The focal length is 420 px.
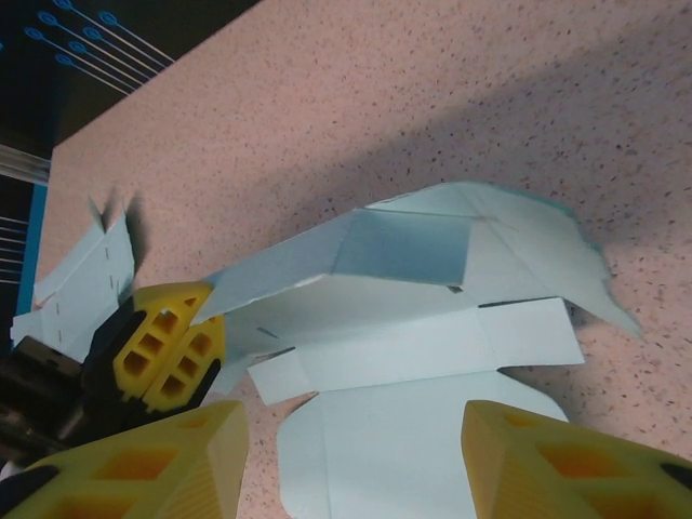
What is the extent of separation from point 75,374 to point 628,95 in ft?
1.089

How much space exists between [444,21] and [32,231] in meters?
0.793

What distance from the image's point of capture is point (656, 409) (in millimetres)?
206

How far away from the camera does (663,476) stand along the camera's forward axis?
59mm

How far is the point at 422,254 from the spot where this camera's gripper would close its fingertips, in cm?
7.1

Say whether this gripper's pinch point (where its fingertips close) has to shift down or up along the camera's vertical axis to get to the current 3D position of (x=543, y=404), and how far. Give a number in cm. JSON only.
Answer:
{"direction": "down", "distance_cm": 4.3}

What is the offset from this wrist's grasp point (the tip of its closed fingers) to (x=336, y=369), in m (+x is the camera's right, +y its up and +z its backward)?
(-0.009, -0.041, -0.209)

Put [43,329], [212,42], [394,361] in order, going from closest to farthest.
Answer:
1. [394,361]
2. [212,42]
3. [43,329]

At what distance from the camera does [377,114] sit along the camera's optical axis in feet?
1.104

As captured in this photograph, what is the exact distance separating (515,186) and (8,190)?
2.837ft

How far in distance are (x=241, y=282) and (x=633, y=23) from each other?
0.865 feet

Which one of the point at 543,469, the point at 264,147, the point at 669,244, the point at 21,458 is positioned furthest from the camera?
the point at 264,147

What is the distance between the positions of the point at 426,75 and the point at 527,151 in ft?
0.340

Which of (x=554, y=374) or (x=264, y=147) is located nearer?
(x=554, y=374)

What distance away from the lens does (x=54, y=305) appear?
0.615 m

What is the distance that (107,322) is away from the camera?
0.704 ft

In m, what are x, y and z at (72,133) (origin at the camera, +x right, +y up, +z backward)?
(-0.455, 0.216, -0.694)

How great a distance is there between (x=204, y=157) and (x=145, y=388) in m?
0.332

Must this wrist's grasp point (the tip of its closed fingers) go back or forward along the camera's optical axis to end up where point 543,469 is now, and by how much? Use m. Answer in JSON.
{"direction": "back", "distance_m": 0.031}

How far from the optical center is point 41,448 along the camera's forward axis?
172mm

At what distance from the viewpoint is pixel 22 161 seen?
2.451 feet

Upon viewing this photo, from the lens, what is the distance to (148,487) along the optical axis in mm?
59

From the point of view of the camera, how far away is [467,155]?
0.287 meters

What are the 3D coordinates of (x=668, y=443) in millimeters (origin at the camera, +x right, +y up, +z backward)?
(154, -86, -201)

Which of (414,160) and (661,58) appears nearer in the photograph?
(661,58)

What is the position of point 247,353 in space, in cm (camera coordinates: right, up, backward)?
(-7.6, -6.7, -32.0)

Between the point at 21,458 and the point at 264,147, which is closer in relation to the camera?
the point at 21,458
